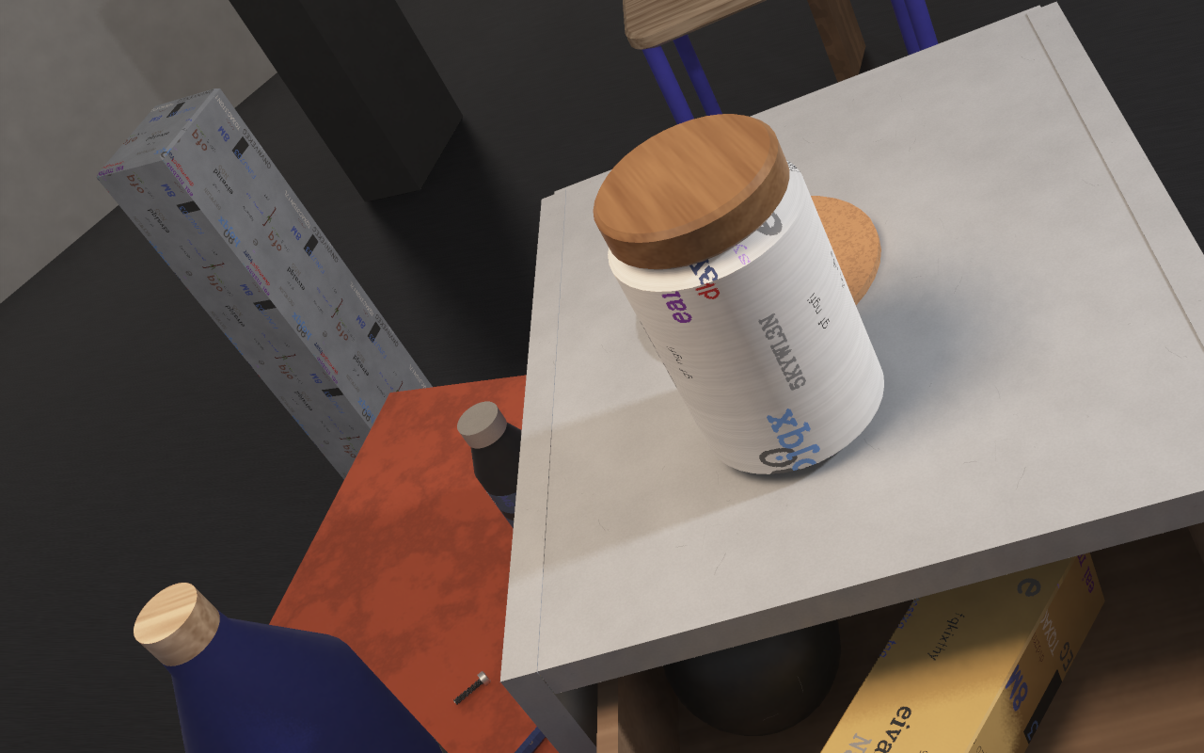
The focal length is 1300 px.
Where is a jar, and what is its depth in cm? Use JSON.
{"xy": [740, 293], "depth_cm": 40.6}
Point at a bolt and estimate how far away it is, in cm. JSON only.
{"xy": [473, 687], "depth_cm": 85.5}
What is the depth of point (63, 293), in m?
3.384
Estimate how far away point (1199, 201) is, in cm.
184.5
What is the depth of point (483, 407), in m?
0.859
